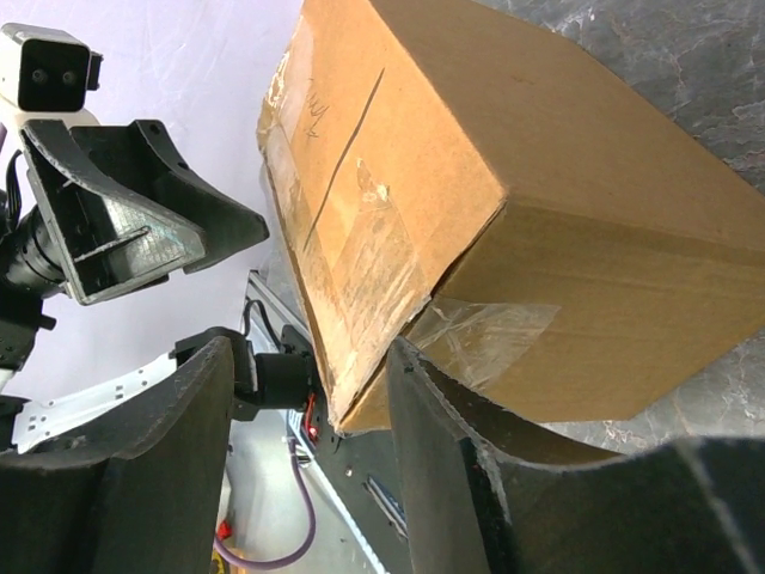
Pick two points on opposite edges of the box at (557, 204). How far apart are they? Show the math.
Actual span ≈ 20.2 cm
Edges: (280, 218), (760, 195)
Span in pixels = √((760 − 280)² + (218 − 195)²) = 481 px
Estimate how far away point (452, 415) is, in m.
0.088
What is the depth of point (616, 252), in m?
0.146
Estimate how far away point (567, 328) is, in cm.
17.3
